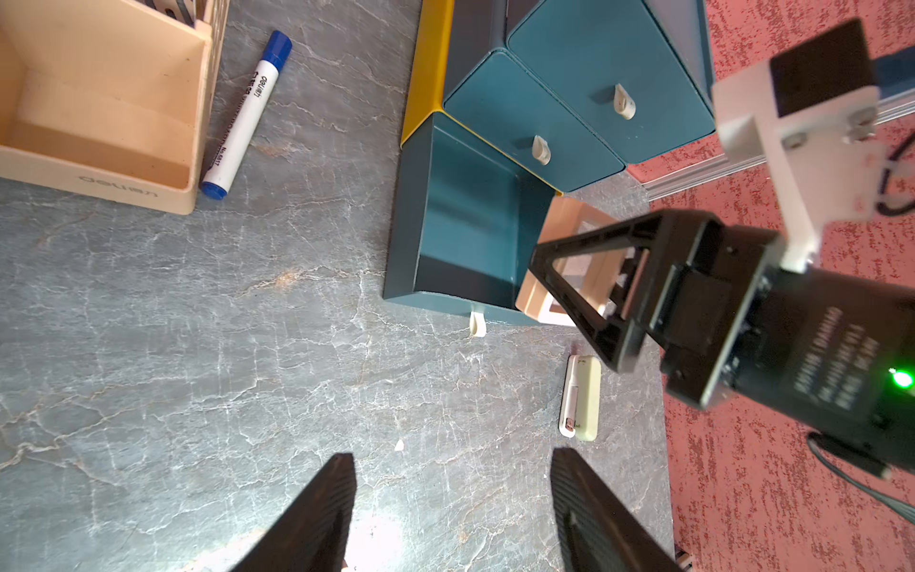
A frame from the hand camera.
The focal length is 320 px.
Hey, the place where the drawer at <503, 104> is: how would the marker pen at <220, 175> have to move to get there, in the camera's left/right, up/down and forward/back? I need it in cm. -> 20.6 centimeters right, 7.2 centimeters up, 4.8 centimeters forward
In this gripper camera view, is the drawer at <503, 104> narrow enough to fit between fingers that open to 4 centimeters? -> no
